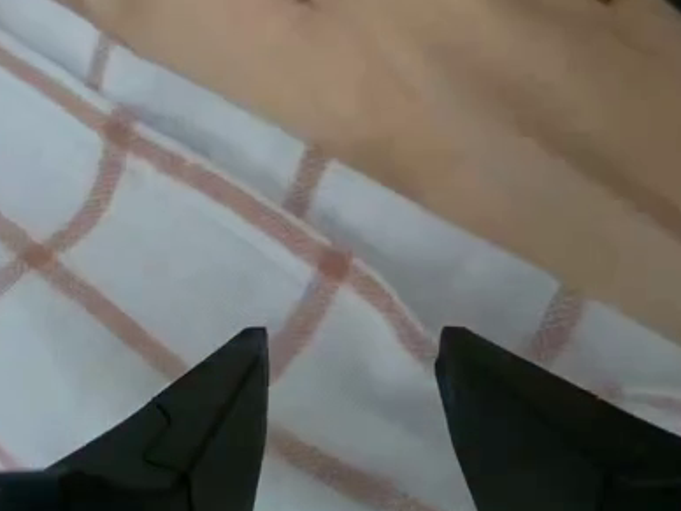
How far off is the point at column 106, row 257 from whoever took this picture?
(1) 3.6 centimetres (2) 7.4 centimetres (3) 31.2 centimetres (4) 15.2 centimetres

4

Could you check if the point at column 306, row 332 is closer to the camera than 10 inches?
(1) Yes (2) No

1

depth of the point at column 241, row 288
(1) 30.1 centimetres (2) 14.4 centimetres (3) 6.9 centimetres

2

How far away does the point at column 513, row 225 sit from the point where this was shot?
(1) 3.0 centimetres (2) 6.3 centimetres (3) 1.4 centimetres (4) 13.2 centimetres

4

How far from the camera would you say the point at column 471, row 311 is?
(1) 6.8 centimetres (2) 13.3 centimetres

2

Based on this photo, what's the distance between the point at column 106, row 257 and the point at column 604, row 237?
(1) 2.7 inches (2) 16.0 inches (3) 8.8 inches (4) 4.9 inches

4

